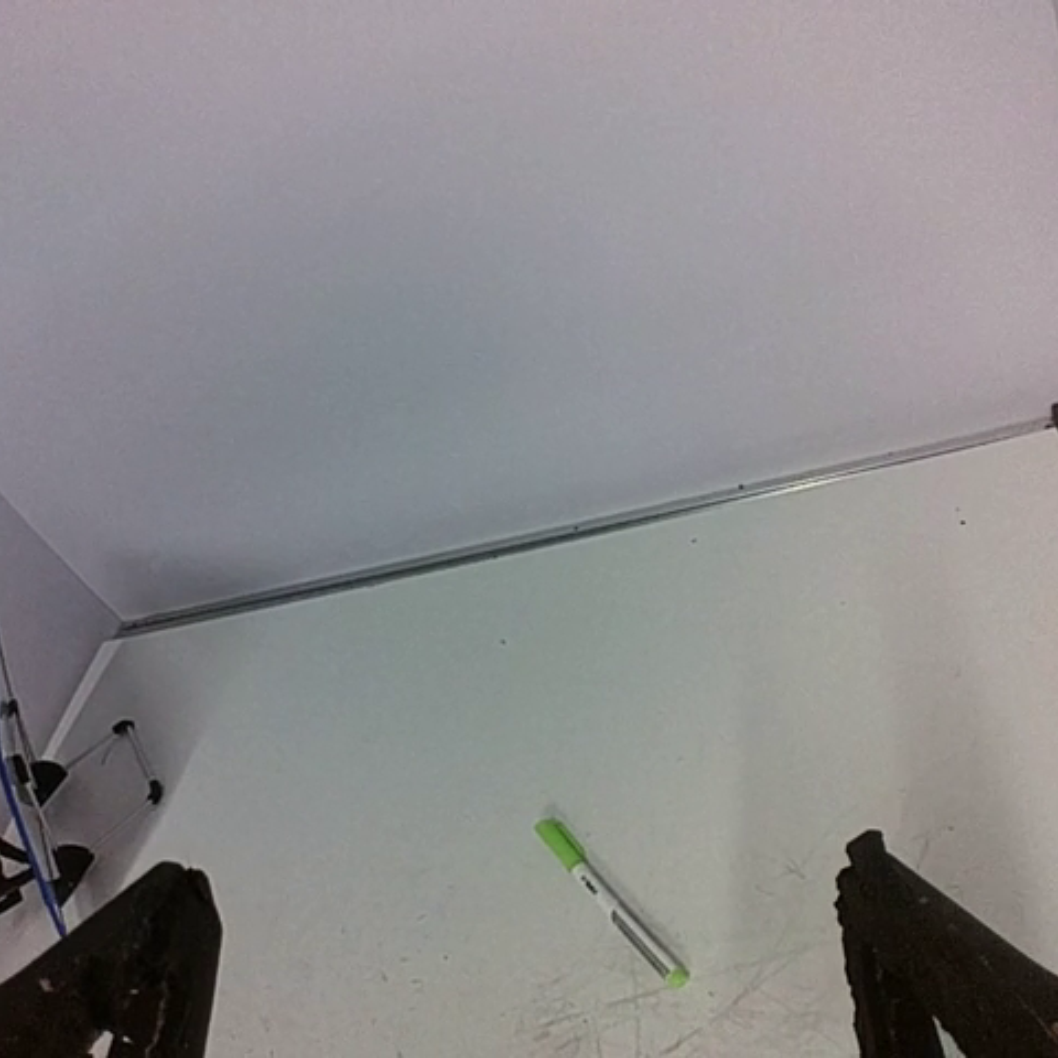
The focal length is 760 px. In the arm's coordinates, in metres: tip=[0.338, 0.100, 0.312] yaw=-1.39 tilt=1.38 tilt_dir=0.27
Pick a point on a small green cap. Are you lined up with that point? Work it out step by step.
Small green cap: pixel (552, 832)
Going straight down, the gripper lands: below the picture
Error right in the picture ≈ -0.122 m
Error up in the picture ≈ 0.193 m
Picture right, in the arm's axes = (cos(yaw), sin(yaw)) = (cos(-1.39), sin(-1.39)) = (0.180, -0.984)
Picture up, in the arm's axes = (-sin(yaw), cos(yaw)) = (0.984, 0.180)
Move = error right * picture right + error up * picture up = -0.122 * (0.180, -0.984) + 0.193 * (0.984, 0.180) = (0.168, 0.155) m
Target = tip + move = (0.338, 0.100) + (0.168, 0.155) = (0.506, 0.255) m
Distance to move = sqrt(0.168^2 + 0.155^2) = 0.229 m
Lined up (within 0.02 m)? 0.229 >= 0.02, so no
